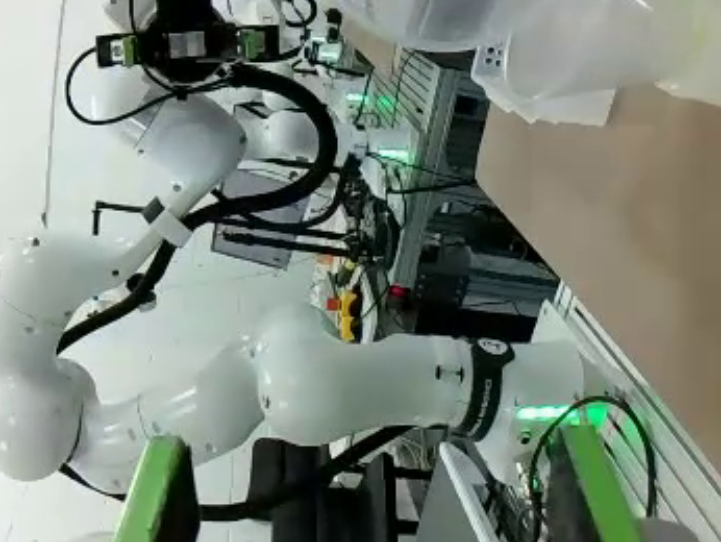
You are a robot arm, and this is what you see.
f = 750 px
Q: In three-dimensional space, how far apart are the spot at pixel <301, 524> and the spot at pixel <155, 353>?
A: approximately 5.9 feet
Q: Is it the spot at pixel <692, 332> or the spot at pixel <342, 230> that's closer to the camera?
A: the spot at pixel <692, 332>
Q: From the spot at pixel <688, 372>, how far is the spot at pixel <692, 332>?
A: approximately 0.1 feet
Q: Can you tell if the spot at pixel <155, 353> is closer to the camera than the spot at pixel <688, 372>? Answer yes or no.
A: no
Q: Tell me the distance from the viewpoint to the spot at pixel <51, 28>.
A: approximately 14.5 feet
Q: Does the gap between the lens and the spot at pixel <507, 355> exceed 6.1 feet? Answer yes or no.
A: no
